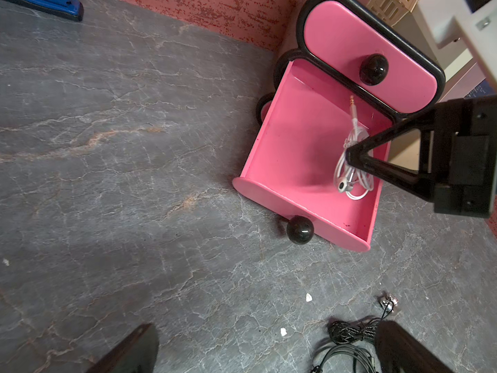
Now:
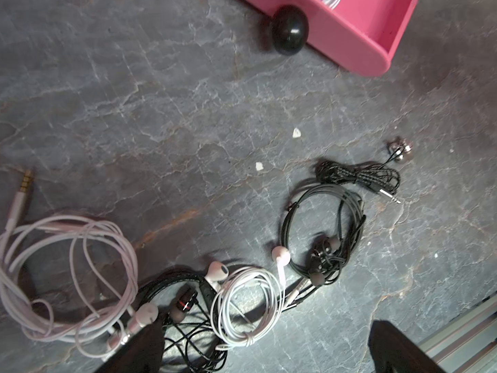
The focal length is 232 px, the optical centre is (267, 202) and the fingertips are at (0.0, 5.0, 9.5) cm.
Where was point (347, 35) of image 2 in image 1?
[339, 233]
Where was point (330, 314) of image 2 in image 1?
out of view
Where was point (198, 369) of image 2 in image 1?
out of view
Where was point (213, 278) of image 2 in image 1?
out of view
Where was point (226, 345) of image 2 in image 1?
out of view
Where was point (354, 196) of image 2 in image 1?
[364, 353]
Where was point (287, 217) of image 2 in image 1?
out of view
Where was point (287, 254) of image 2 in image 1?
out of view
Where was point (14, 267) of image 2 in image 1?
out of view
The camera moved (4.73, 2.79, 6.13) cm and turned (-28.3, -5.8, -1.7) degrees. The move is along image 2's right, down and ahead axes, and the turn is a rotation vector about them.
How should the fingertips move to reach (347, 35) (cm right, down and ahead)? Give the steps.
In image 1: (339, 233)
Lens distortion: small, but non-square pixels can throw off triangulation
Depth ≈ 17.4 cm
Right of the camera ≈ 6.0 cm
Down from the camera ≈ -11.8 cm
From the fingertips = (right, down, depth) − fingertips = (6.0, -11.8, 17.4) − (0.0, 5.0, 9.5) = (6.0, -16.8, 7.9) cm
Between the fingers? no
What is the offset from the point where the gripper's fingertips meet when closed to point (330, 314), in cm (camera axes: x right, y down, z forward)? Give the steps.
In image 1: out of view, so can't triangulate
Depth ≈ 21.9 cm
Right of the camera ≈ 5.9 cm
Down from the camera ≈ 9.9 cm
From the fingertips = (right, down, depth) − fingertips = (5.9, 9.9, 21.9) − (0.0, 5.0, 9.5) = (5.9, 4.9, 12.4) cm
Between the fingers? no
